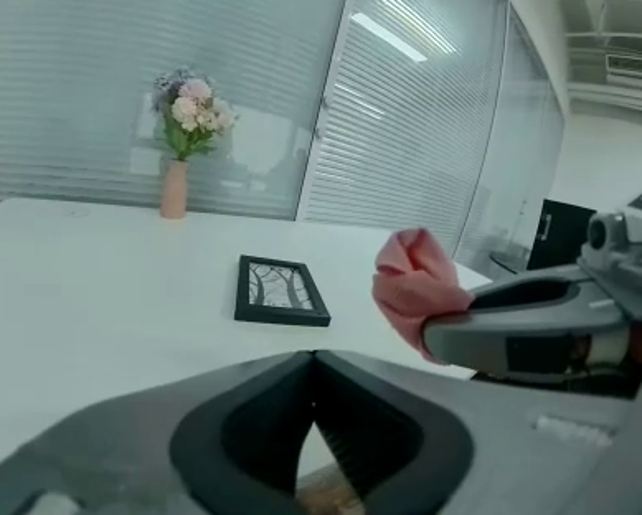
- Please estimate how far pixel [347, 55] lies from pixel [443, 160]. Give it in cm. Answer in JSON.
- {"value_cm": 65.0}
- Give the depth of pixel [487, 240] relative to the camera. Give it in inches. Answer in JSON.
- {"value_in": 63.1}
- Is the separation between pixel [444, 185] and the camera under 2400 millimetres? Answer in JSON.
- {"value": true}
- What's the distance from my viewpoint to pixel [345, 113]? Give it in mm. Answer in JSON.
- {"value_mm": 679}
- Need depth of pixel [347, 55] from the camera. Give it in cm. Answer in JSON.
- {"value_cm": 59.3}
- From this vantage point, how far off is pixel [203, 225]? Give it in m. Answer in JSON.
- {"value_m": 0.496}
